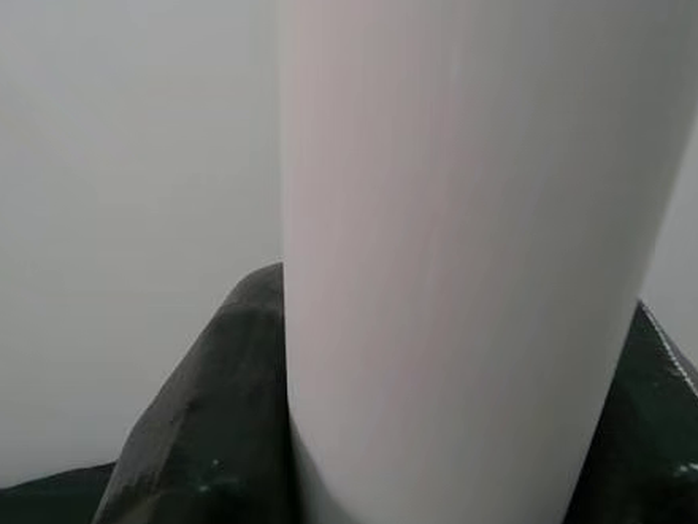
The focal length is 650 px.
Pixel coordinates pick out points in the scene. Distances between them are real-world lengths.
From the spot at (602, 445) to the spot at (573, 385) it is 1 cm.
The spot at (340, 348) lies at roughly 6 cm from the camera.
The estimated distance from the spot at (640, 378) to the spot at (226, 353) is 4 cm.
